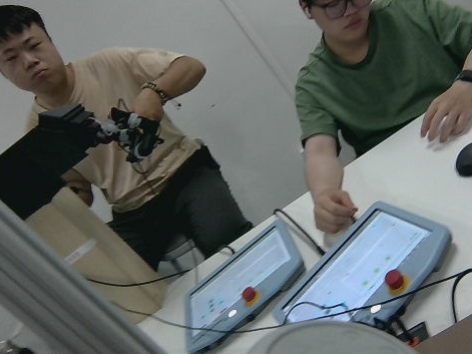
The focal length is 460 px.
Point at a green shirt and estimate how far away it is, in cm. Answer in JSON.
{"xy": [422, 36], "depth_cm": 119.4}
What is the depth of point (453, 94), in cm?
99.4
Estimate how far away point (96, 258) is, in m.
1.158
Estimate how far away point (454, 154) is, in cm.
93.6
